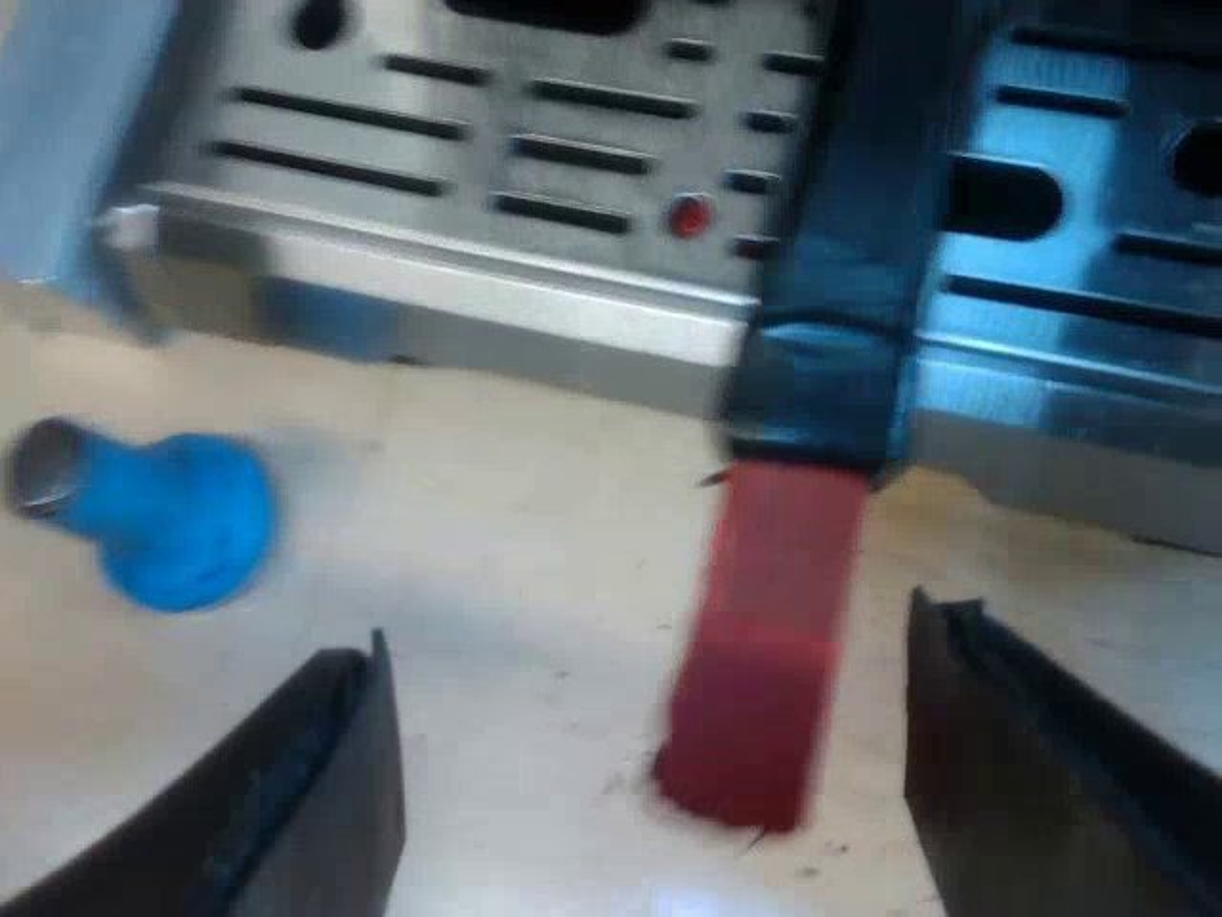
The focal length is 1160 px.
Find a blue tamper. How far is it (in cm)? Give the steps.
Pixel: (172, 516)
Endpoints: (133, 600), (149, 442)
Size in the image = √((149 - 133)² + (600 - 442)²) = 159 px
Physical size ≈ 4.2 cm
Depth = focal length × physical size / size in the image = 1160 × 4.2 / 159 = 30.6 cm
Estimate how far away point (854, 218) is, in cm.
17.3
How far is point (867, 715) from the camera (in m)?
0.291
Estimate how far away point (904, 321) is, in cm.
16.5
